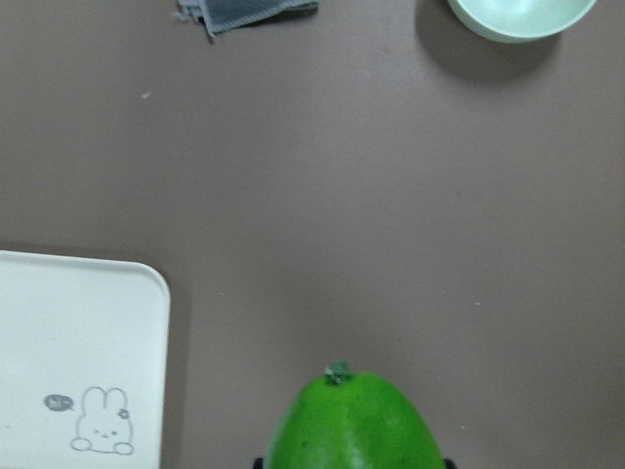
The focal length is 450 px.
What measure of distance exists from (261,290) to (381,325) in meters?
0.120

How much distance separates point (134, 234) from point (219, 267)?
0.088m

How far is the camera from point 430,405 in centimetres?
43.1

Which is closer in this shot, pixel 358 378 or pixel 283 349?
pixel 358 378

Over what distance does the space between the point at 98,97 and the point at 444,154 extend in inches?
13.20

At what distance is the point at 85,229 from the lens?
1.429ft

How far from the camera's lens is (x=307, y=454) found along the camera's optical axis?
0.138 m

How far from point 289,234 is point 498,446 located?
0.929ft

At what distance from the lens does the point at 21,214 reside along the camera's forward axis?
436mm

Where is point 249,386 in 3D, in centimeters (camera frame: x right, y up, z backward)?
(-6.2, -14.7, -43.3)

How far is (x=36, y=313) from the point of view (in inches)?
17.17

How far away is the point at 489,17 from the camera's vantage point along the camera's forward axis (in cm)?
41.7

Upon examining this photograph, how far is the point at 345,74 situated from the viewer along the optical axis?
42.6 centimetres

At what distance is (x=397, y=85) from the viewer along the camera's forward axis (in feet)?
1.395

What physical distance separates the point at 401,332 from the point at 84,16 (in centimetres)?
42.9

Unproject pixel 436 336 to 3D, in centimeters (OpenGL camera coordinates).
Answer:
(11.7, -9.9, -43.1)

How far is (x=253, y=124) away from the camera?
43.0cm

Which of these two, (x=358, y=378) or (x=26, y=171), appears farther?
(x=26, y=171)

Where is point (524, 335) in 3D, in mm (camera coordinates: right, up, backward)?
(201, -97, -429)

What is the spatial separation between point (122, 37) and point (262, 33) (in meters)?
0.134
